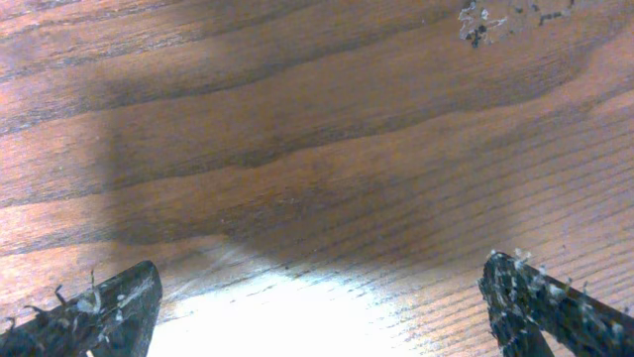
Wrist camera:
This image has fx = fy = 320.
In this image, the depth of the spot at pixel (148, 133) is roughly 10.2cm.
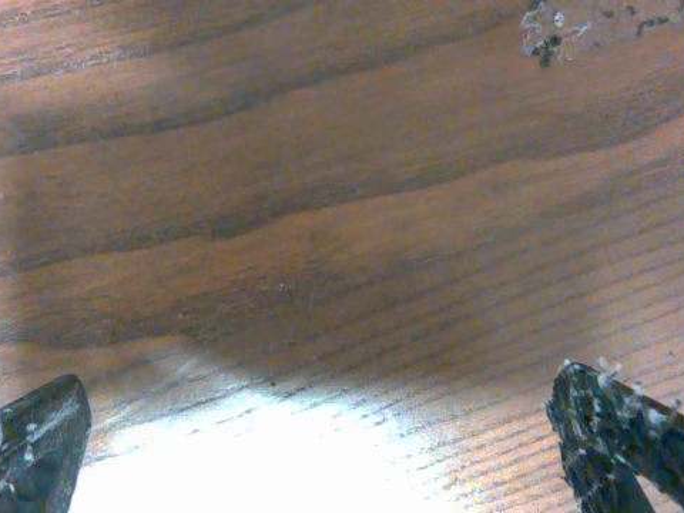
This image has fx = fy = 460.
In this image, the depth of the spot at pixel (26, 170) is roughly 9.6cm.
